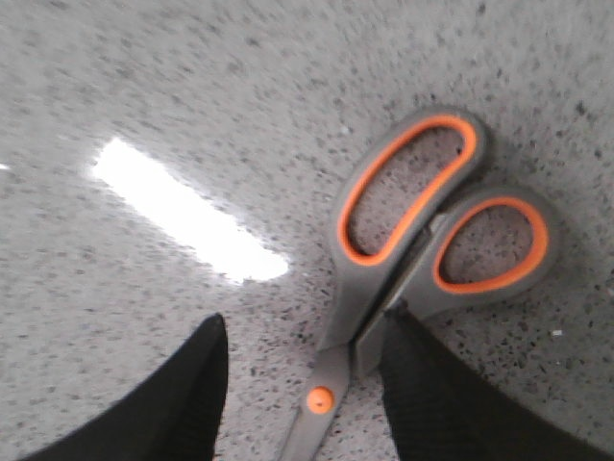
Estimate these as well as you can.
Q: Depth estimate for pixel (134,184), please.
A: Approximately 0.194 metres.
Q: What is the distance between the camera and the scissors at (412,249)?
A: Approximately 0.174 metres.
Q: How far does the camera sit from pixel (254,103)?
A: Approximately 0.188 metres.
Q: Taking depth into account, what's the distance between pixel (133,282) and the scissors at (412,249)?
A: Approximately 0.113 metres.
